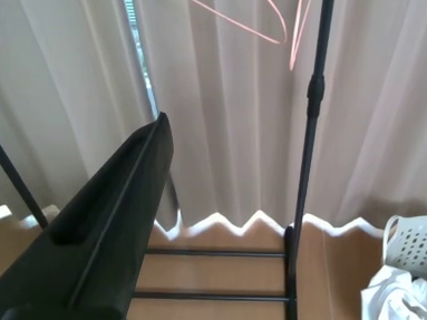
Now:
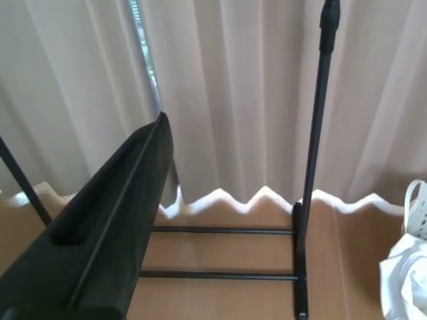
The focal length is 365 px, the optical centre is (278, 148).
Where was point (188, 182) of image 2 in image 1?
[187, 204]
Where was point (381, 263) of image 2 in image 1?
[362, 292]
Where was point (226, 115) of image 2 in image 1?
[224, 152]
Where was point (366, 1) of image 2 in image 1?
[350, 57]
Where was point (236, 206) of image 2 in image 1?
[232, 230]
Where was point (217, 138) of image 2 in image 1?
[215, 170]
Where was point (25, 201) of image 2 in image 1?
[33, 223]
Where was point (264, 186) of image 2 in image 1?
[259, 210]
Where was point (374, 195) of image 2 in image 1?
[360, 219]
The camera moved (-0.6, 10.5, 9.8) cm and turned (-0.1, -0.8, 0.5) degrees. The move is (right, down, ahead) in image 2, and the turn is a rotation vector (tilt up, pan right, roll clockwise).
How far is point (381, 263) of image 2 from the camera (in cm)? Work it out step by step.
In image 1: (362, 292)
Lens distortion: small
With the camera's turn undone = (362, 292) rotated by (0.1, 0.8, -0.5) degrees = (369, 291)
Disparity in y = 291 - 263 = 28 px
Pixels from centre = 291 - 148 = 143 px
Depth = (focal length · move down - pixels from centre · move ahead) / disparity = (365 · 10.5 - 143 · 9.8) / 28 = (3832.5 - 1401.4) / 28 = 2431.1 / 28 = 86.8 cm
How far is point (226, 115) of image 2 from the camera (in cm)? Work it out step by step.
In image 1: (224, 152)
Lens distortion: small
With the camera's turn undone = (224, 152) rotated by (0.1, 0.8, -0.5) degrees = (229, 152)
Disparity in y = 152 - 115 = 37 px
Pixels from centre = 152 - 148 = 4 px
Depth = (focal length · move down - pixels from centre · move ahead) / disparity = (365 · 10.5 - 4 · 9.8) / 37 = (3832.5 - 39.2) / 37 = 3793.3 / 37 = 102.5 cm
